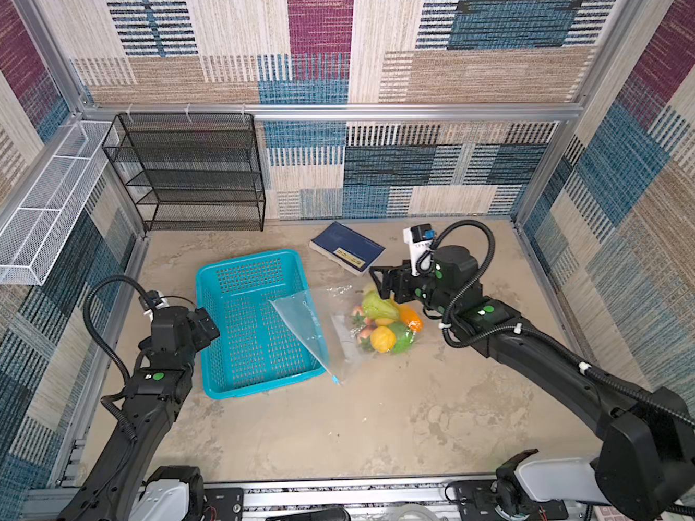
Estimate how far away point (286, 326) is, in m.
0.831
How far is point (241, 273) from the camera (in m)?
1.024
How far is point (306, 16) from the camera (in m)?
0.807
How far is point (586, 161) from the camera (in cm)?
95.6
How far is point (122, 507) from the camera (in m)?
0.442
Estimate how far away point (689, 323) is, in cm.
70.2
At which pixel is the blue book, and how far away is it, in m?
(347, 247), 1.144 m
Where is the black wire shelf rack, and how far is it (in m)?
(182, 172), 1.118 m
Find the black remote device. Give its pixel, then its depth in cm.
(336, 520), 68.8 cm
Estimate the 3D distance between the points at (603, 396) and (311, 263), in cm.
76.0
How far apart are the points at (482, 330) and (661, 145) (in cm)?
54.2
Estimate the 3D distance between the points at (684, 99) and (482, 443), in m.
0.742
